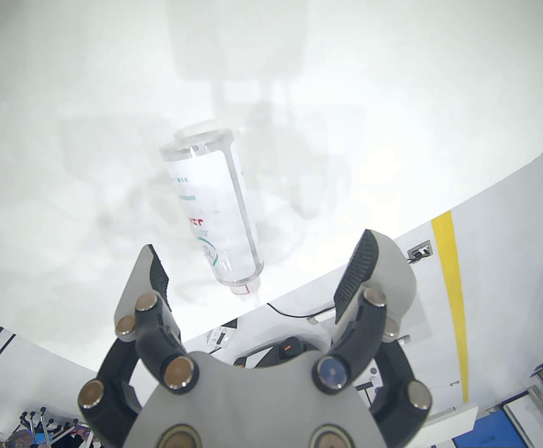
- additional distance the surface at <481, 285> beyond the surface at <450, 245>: 0.23 meters
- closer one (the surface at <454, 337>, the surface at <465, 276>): the surface at <465, 276>
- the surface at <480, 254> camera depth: 1.16 meters
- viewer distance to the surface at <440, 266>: 1.15 meters
